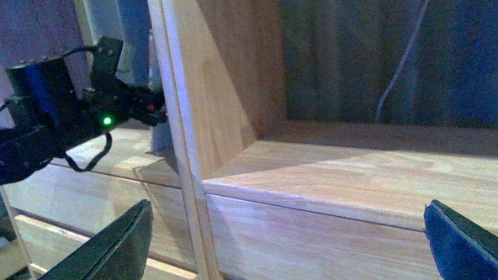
Query: How far sideways must you move the gripper to be aligned with the divider at (178, 100)?
A: 0.110 metres to the left
B: 0.110 metres to the right
Result: A
Query: Along the gripper's pointing direction, would the divider at (178, 100) lie beyond a 0.7 metres advance?
A: No
B: Yes
Result: A
